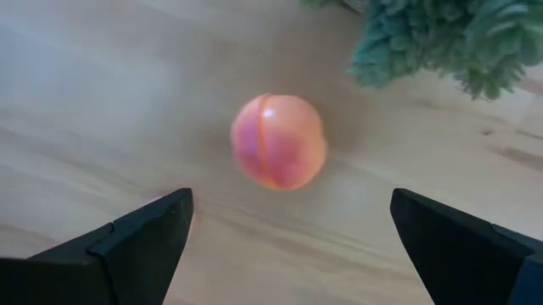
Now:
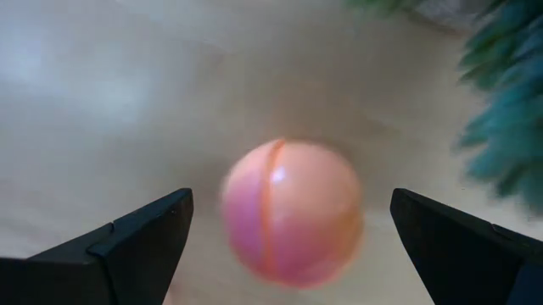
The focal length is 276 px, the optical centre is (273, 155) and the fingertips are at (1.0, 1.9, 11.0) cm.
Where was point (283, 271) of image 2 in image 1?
[273, 170]
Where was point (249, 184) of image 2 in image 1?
[249, 119]
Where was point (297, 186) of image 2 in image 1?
[281, 119]
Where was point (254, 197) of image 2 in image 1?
[253, 126]
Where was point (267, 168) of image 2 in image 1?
[260, 108]
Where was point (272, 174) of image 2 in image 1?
[264, 111]
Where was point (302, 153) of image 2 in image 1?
[283, 100]
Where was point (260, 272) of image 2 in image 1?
[259, 175]
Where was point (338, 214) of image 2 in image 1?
[309, 134]
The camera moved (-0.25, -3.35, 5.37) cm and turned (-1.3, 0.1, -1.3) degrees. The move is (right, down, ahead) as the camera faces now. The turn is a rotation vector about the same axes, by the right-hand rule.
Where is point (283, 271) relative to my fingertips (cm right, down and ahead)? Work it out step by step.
Same point in image 1: (273, 170)
Lens distortion: small
With the camera's turn undone = (273, 170) rotated by (1.3, -0.1, 1.3) degrees = (272, 164)
Shift in y = 164 - 271 = -107 px
Pixels from centre = 164 - 155 = 9 px
Depth = (focal length · move down - pixels from centre · move ahead) / shift = (276 · (-3.35) - 9 · 5.37) / (-107) = (-924.6 - 48.33) / (-107) = -972.93 / (-107) = 9.1 cm
Right of the camera = (x - centre x) · depth / focal length = (283 - 273) · 9.1 / 276 = 0.3 cm
Down from the camera = (y - centre y) · depth / focal length = (271 - 155) · 9.1 / 276 = 3.8 cm
From the fingertips = (right, down, depth) - fingertips = (0.3, 3.8, 9.1) - (1.0, 1.9, 11.0) = (-0.7, 1.9, -1.9) cm
Is that point where the fingertips would close? maybe
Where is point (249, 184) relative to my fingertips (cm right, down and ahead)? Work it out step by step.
Same point in image 1: (249, 119)
Lens distortion: small
With the camera's turn undone = (249, 119) rotated by (1.3, -0.1, 1.3) degrees = (249, 112)
Shift in y = 112 - 184 = -72 px
Pixels from centre = 112 - 155 = -43 px
Depth = (focal length · move down - pixels from centre · move ahead) / shift = (276 · (-3.35) - (-43) · 5.37) / (-72) = (-924.6 - (-230.91)) / (-72) = -693.69 / (-72) = 9.6 cm
Right of the camera = (x - centre x) · depth / focal length = (249 - 273) · 9.6 / 276 = -0.8 cm
Down from the camera = (y - centre y) · depth / focal length = (184 - 155) · 9.6 / 276 = 1.0 cm
From the fingertips = (right, down, depth) - fingertips = (-0.8, 1.0, 9.6) - (1.0, 1.9, 11.0) = (-1.8, -0.9, -1.4) cm
Is that point where the fingertips would close? maybe
